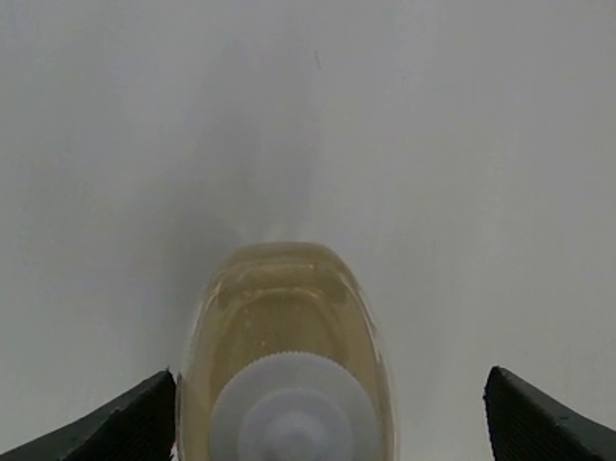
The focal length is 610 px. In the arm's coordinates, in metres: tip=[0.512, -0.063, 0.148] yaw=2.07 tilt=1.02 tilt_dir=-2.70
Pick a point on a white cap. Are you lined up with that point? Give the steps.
White cap: pixel (295, 429)
Spot straight below the gripper: (329, 382)
Error right in the image: about -0.009 m
Error up in the image: about -0.009 m
Image right, in the arm's axes = (cos(yaw), sin(yaw)) = (cos(2.07), sin(2.07)) = (-0.479, 0.878)
Image up, in the arm's axes = (-sin(yaw), cos(yaw)) = (-0.878, -0.479)
Move = error right * image right + error up * image up = -0.009 * (-0.479, 0.878) + (-0.009) * (-0.878, -0.479) = (0.012, -0.004) m
Target = tip + move = (0.512, -0.063) + (0.012, -0.004) = (0.524, -0.067) m
Distance to move = sqrt(0.012^2 + (-0.004)^2) = 0.013 m
Lined up (within 0.02 m)? 0.013 < 0.02, so yes
